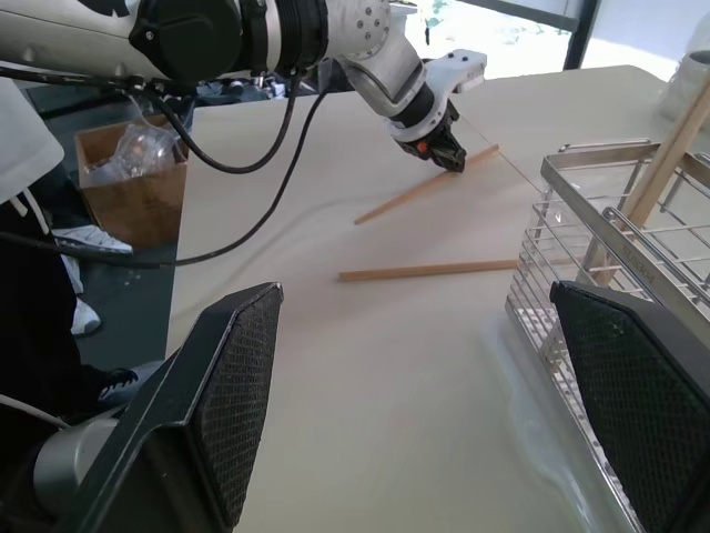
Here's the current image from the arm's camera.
Give the depth of point column 549, row 495 relative to the camera.
Answer: Roughly 261 millimeters.
Give the depth of point column 508, row 312 relative to the camera.
Answer: Roughly 360 millimeters.
Give the depth of point column 395, row 73 relative to the camera.
Answer: Roughly 376 millimeters.
